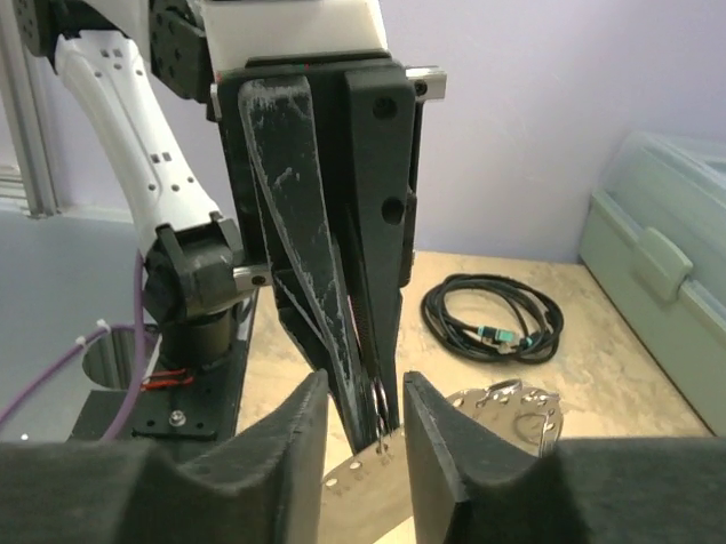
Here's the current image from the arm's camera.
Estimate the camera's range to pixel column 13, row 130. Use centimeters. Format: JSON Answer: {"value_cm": 61.2}
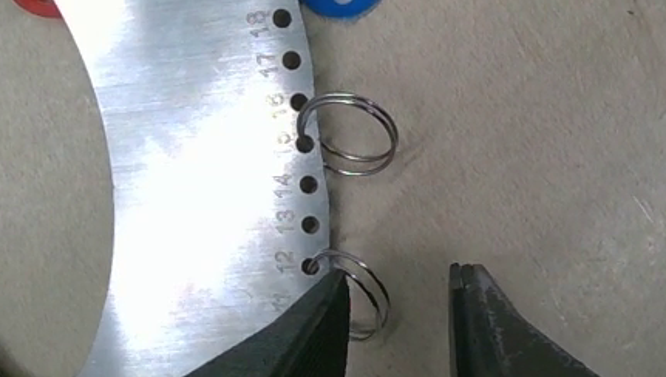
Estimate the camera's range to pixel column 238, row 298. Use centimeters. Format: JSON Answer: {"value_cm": 16.7}
